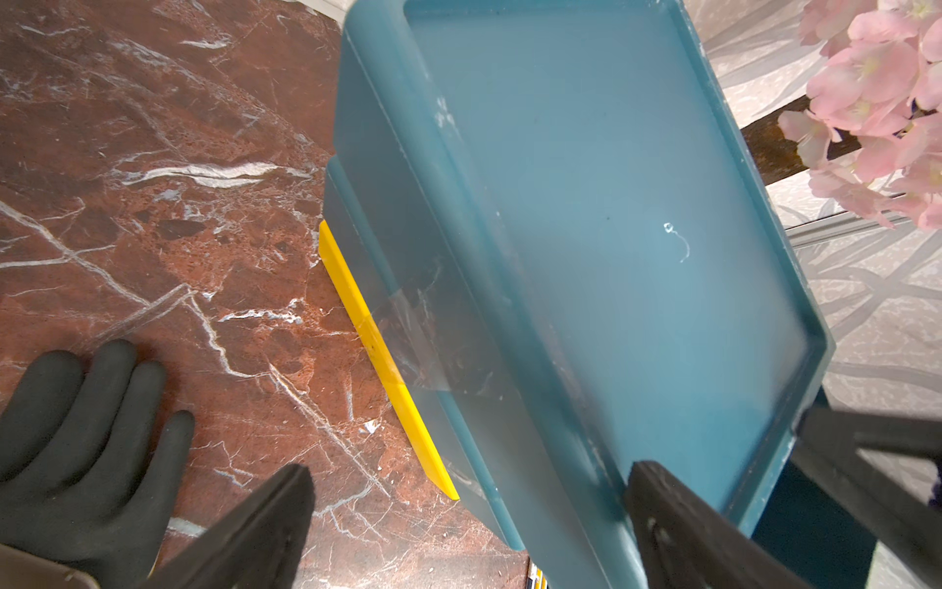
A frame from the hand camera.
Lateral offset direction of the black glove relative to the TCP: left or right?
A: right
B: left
B
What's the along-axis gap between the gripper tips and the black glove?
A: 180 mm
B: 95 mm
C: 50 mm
C
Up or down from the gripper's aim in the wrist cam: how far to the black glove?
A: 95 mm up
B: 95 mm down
B
